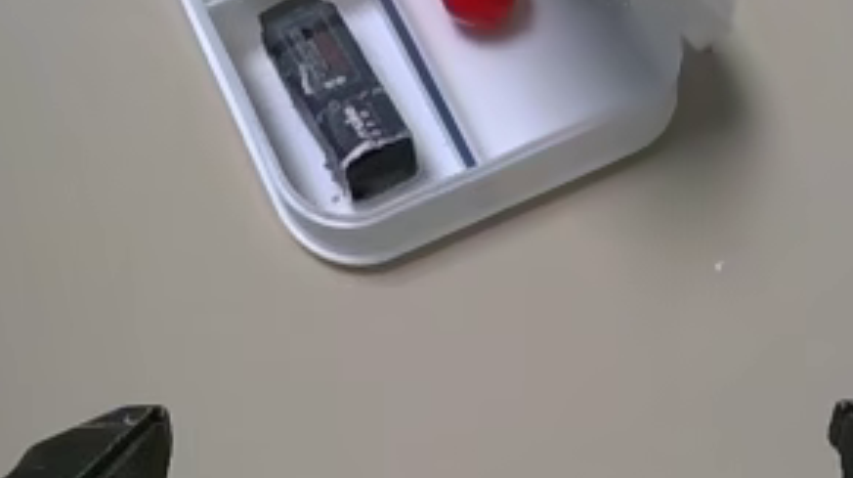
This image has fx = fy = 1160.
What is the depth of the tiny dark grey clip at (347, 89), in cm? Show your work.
Real span ≈ 1.7 cm
Edges: (301, 113), (377, 75)
Span in the image = √((377 − 301)² + (113 − 75)²) = 85 px
Distance = focal length × real span ÷ span in the image = 1160 × 1.7 ÷ 85 = 23.2 cm
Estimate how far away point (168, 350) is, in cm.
22.7
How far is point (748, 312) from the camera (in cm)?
22.1
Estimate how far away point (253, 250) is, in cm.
23.3
